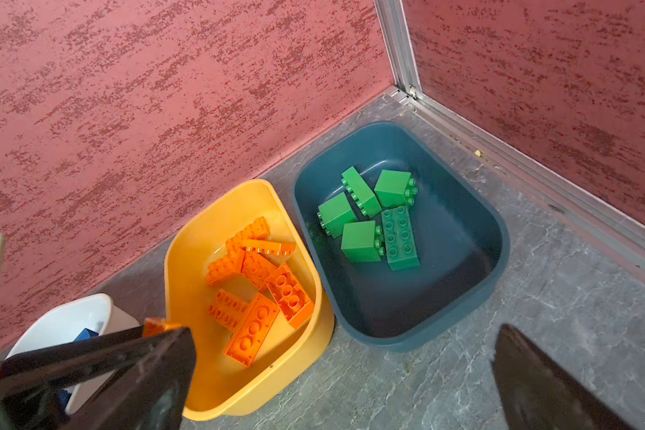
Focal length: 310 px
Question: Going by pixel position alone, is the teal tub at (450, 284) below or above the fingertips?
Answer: above

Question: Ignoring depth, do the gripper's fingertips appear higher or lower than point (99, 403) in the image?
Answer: higher

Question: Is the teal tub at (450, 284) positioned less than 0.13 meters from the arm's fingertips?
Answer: no

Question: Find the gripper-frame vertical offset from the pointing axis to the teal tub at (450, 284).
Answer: down by 0.142 meters

